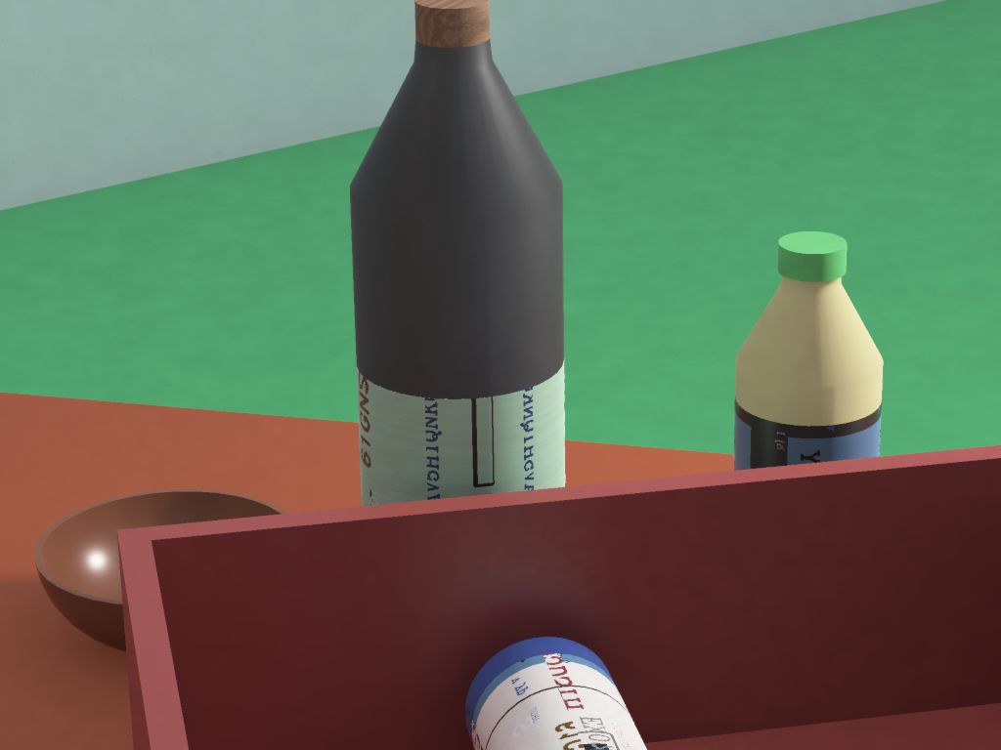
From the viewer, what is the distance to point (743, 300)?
3.47 metres

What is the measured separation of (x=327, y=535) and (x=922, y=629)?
10.31 inches

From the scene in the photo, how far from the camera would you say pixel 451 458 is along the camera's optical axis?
113.4cm

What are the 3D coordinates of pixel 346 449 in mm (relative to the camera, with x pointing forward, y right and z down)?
(1463, -82, 40)

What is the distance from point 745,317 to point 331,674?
233.2cm

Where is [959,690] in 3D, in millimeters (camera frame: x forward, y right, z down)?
(1186, 198, 136)

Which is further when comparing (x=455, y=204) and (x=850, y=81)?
(x=850, y=81)

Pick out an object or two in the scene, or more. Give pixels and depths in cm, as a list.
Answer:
- bottle (457,280): 110.4 cm

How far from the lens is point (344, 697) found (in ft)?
3.70

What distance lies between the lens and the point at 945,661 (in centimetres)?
117.9

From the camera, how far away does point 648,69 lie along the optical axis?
4.45m

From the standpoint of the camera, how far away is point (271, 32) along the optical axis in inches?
158.41

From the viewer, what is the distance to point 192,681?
1113 mm

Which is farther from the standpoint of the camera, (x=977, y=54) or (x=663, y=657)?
(x=977, y=54)

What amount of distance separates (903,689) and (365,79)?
304.7 cm

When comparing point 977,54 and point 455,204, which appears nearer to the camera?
point 455,204

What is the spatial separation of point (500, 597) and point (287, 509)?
291 millimetres

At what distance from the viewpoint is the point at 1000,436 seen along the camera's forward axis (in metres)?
3.07
